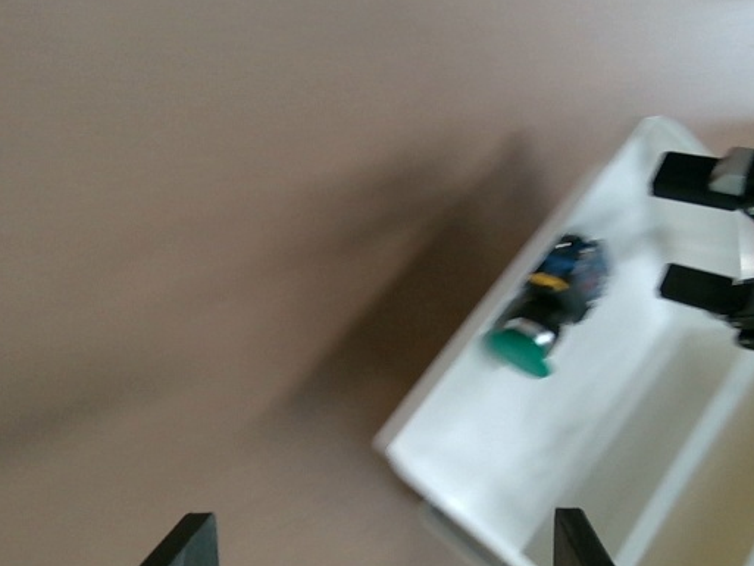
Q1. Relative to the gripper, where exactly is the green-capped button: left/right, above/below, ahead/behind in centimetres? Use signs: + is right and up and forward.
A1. [8.2, 3.7, 18.1]

